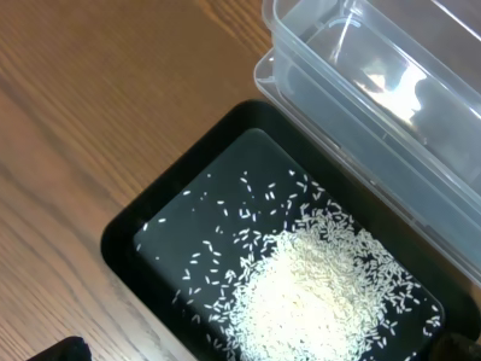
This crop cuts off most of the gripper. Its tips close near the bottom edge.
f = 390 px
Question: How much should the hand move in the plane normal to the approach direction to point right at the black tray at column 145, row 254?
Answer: left 9.9 cm, then down 10.5 cm

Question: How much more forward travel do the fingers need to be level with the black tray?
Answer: 21.9 cm

